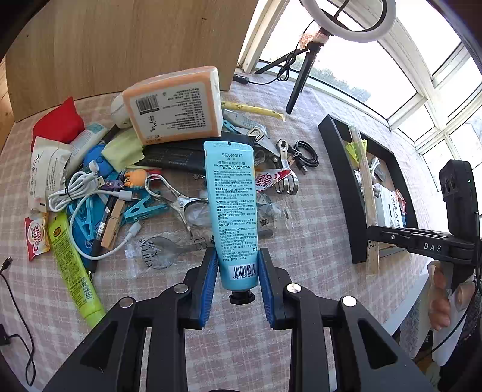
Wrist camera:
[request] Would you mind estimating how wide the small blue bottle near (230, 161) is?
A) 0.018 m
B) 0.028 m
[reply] B
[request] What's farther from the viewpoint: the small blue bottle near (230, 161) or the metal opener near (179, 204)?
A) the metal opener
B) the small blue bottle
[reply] A
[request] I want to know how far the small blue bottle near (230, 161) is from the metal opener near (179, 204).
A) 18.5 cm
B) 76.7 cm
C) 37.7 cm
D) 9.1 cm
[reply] D
